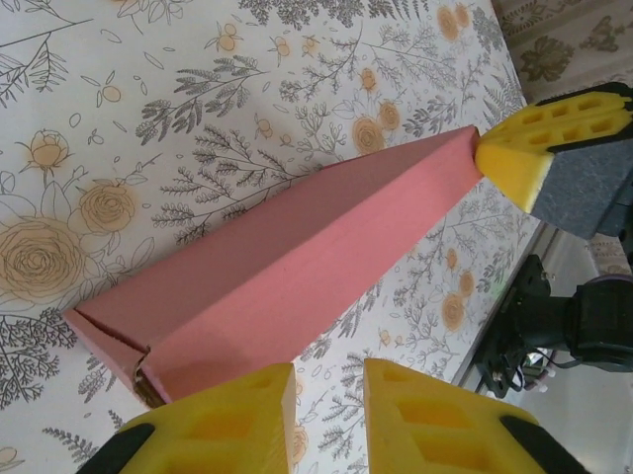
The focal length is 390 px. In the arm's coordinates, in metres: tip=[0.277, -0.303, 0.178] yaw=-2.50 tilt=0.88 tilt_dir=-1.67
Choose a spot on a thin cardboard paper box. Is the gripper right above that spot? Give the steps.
Thin cardboard paper box: at (233, 305)
Going straight down, the gripper lands at: (262, 362)
Gap right in the picture ≈ -0.011 m
Gap up in the picture ≈ 0.017 m
Picture right, in the arm's axes = (cos(yaw), sin(yaw)) = (cos(-2.50), sin(-2.50)) = (-0.801, -0.598)
Picture up, in the arm's axes = (-sin(yaw), cos(yaw)) = (0.598, -0.801)
Move = gap right × picture right + gap up × picture up = -0.011 × (-0.801, -0.598) + 0.017 × (0.598, -0.801) = (0.019, -0.007) m
Target = tip + move = (0.277, -0.303) + (0.019, -0.007) = (0.296, -0.310) m
Distance to move = √(0.019² + (-0.007)²) = 0.02025 m
Lined up (within 0.02 m)? 0.02025 ≥ 0.02, so no
